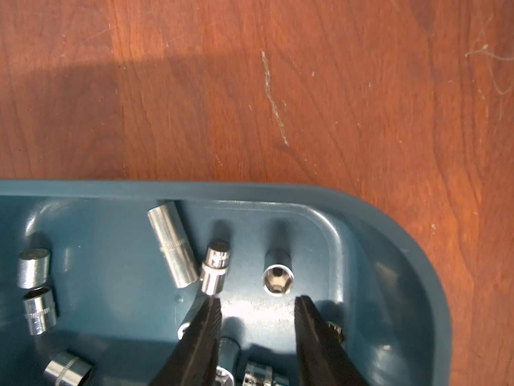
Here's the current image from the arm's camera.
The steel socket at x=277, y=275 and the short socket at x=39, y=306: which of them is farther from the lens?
The short socket.
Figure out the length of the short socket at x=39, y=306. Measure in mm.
28 mm.
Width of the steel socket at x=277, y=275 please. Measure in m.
0.017 m.
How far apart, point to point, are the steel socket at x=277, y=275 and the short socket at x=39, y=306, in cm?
16.5 cm.
